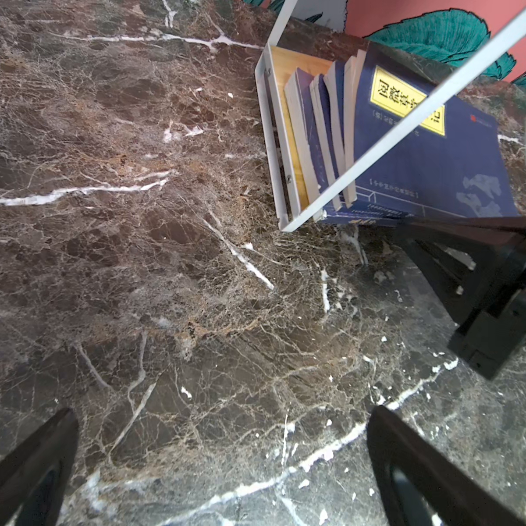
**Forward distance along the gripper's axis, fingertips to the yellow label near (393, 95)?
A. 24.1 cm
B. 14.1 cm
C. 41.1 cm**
A

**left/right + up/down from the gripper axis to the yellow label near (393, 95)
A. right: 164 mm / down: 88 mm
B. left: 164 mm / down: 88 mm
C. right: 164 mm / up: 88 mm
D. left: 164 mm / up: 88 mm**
C

